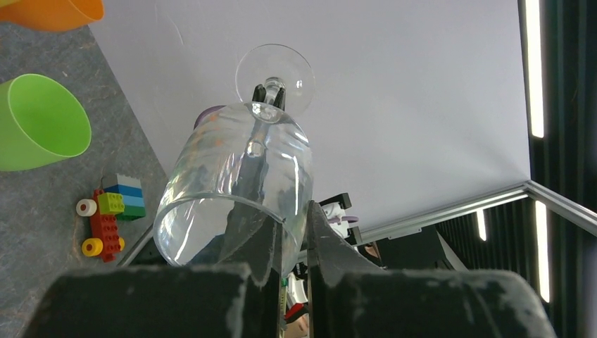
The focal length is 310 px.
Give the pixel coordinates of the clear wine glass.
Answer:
(233,170)

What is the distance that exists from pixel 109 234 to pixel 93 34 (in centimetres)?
49.7

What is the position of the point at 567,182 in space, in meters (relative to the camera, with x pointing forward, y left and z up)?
(2.183, -1.918, -0.093)

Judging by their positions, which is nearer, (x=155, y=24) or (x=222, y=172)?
(x=222, y=172)

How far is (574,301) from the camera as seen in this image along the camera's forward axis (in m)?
2.55

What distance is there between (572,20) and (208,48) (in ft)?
7.38

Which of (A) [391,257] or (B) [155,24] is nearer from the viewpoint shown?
(B) [155,24]

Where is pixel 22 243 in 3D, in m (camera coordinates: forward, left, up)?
(0.384, 0.358, -0.094)

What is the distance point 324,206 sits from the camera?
0.51m

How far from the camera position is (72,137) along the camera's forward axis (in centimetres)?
32.4

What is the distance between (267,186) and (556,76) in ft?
8.71

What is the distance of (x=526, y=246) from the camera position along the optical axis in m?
3.00

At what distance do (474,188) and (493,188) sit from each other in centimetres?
5.3

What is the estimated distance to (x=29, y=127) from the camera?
0.32m

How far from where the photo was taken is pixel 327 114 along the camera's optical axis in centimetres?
77.2

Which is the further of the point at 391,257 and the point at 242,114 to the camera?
the point at 391,257

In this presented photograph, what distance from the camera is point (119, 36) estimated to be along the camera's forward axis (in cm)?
70.0

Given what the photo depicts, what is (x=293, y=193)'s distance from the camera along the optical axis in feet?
0.41
